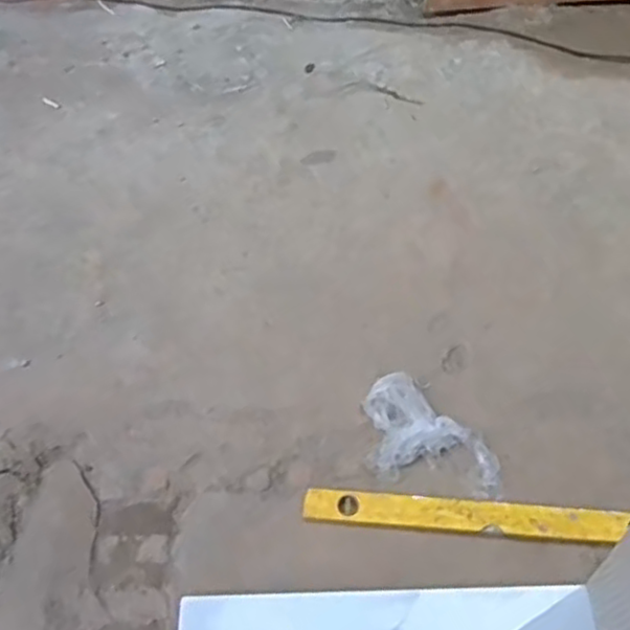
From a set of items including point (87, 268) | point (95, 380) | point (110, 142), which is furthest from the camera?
point (110, 142)

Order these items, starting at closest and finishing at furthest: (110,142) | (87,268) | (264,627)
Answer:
1. (264,627)
2. (87,268)
3. (110,142)

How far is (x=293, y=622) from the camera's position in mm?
1063

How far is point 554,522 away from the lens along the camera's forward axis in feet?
3.860

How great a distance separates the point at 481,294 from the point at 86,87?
3.720 ft

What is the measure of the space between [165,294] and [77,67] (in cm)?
82.7

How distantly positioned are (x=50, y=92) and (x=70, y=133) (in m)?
0.184

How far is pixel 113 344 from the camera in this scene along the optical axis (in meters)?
1.399

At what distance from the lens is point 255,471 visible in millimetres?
1248

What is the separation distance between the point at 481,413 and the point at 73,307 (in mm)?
811

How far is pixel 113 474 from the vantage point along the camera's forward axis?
128.3cm

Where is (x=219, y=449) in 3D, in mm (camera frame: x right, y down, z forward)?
(-163, 230, 1276)

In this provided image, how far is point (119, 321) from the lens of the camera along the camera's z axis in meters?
1.426

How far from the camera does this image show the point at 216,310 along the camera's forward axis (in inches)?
56.09

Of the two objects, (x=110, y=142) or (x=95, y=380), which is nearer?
(x=95, y=380)

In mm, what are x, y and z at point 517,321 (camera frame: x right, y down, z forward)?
(396, 13, 1416)

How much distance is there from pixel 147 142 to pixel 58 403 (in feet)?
2.264

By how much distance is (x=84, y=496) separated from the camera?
126.0 cm

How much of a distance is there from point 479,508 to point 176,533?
496 millimetres

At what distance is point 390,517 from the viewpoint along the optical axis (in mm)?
1186

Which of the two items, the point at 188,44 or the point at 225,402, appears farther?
the point at 188,44

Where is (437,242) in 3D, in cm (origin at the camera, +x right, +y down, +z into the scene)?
(26.0, -15.4, 153.0)

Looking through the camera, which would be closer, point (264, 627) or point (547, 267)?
point (264, 627)
